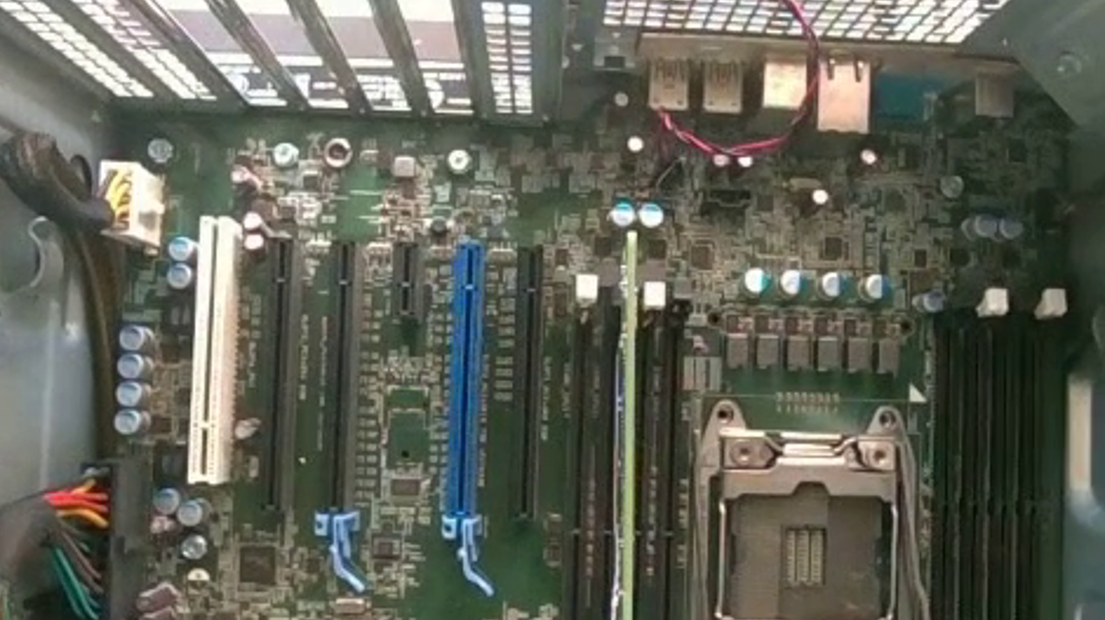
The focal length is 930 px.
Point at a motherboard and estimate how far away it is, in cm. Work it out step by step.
Pixel: (530, 419)
Edge pixels: (156, 499), (950, 475)
Size in the image = √((950 − 156)² + (499 − 475)²) = 794 px
Real size ≈ 26.6 cm
Distance from the camera = focal length × real size / size in the image = 930 × 26.6 / 794 = 31.2 cm
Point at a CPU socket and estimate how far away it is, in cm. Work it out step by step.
Pixel: (802, 560)
Edge pixels: (694, 552), (915, 558)
Size in the image = √((915 − 694)² + (558 − 552)²) = 221 px
Real size ≈ 7.7 cm
Distance from the camera = focal length × real size / size in the image = 930 × 7.7 / 221 = 32.4 cm
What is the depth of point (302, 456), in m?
0.31
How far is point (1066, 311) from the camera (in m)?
0.32
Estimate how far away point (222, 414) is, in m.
0.30
